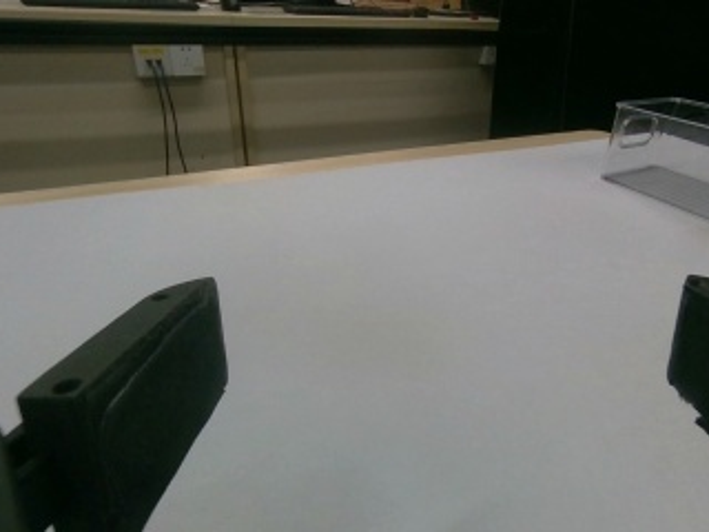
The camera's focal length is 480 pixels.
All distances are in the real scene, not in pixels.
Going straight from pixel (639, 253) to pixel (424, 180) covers 188 millimetres.
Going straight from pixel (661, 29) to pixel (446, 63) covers 793 millimetres.
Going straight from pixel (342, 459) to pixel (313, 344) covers 69 millimetres.
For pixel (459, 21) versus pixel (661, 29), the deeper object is pixel (459, 21).
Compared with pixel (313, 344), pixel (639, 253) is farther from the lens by 84 millimetres.
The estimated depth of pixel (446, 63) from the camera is 1704 millimetres.
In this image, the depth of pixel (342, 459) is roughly 183 millimetres.
